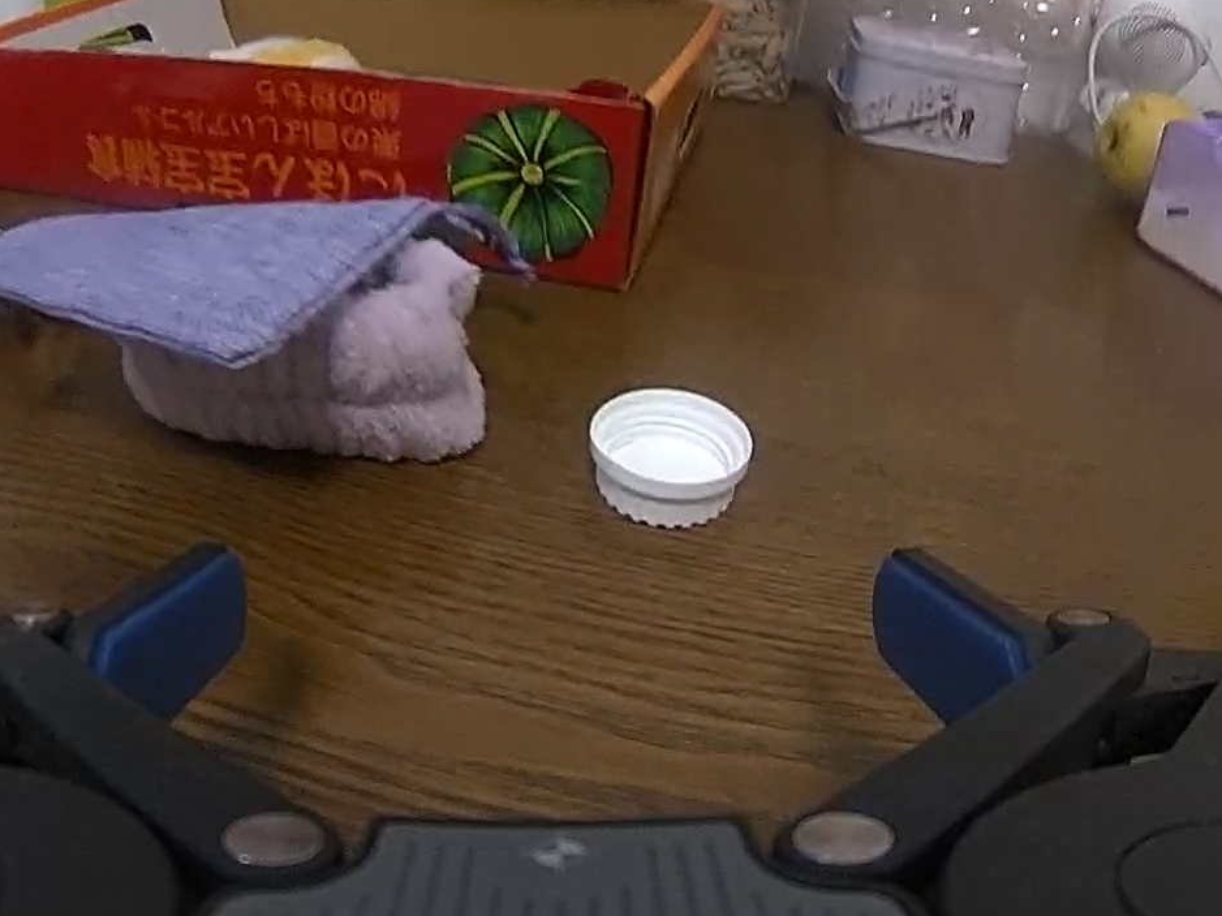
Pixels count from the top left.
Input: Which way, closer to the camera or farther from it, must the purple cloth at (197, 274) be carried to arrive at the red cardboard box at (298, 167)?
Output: farther
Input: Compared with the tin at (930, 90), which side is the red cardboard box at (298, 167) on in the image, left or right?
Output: left
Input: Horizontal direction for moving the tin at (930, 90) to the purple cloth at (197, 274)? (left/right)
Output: left
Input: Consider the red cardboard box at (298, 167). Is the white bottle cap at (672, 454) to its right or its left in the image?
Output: right
